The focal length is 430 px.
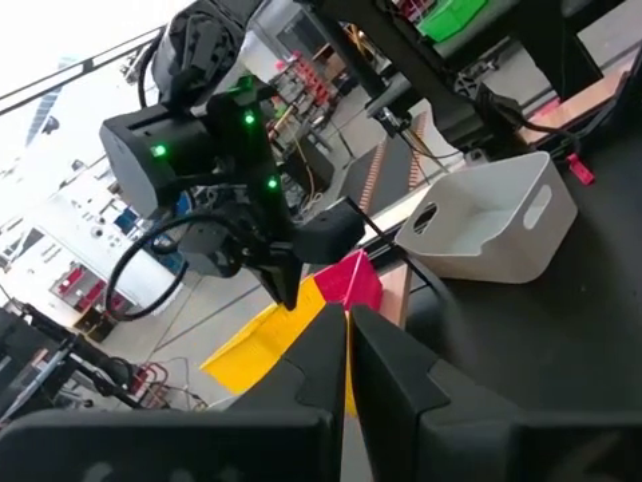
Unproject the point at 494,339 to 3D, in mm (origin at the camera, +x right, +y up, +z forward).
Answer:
(186, -106, 469)

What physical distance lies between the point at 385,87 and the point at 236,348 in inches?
33.77

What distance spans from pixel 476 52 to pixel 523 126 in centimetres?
37.1

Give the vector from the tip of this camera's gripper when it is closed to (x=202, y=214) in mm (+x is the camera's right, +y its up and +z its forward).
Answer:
(-105, 42, 248)

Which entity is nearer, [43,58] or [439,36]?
[439,36]

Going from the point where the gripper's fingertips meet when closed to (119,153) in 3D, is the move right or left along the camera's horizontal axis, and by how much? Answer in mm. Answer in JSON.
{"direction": "left", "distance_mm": 157}

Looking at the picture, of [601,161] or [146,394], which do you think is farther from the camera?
[146,394]

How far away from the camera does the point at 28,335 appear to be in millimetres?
3069

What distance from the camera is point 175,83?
32.9cm

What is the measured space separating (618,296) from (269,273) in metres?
0.323

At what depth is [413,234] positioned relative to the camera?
63.6cm

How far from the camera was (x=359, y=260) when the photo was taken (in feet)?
1.912

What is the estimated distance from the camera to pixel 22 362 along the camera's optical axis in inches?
115.62

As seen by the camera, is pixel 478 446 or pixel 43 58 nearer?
pixel 478 446

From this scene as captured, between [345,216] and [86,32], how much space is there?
167.37 inches

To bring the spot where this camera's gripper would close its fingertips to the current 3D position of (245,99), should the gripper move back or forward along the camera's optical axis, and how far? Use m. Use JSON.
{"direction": "forward", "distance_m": 0.248}

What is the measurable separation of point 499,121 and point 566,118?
147mm

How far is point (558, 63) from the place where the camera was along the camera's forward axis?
2.993ft

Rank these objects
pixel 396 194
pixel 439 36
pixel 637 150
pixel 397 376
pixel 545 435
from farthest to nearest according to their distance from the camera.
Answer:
pixel 396 194, pixel 439 36, pixel 637 150, pixel 397 376, pixel 545 435

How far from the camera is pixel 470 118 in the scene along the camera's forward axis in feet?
1.872

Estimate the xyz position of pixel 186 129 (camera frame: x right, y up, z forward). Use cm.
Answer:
(-10.5, 8.7, 33.4)

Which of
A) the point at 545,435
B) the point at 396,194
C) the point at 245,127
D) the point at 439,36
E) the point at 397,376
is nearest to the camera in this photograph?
the point at 545,435

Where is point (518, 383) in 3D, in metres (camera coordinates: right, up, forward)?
(0.185, -0.134, 0.409)

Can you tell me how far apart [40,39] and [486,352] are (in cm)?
419.0

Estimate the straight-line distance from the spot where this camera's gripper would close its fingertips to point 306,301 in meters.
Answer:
0.368

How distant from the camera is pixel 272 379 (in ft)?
0.214

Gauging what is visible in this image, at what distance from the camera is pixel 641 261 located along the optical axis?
0.408 metres
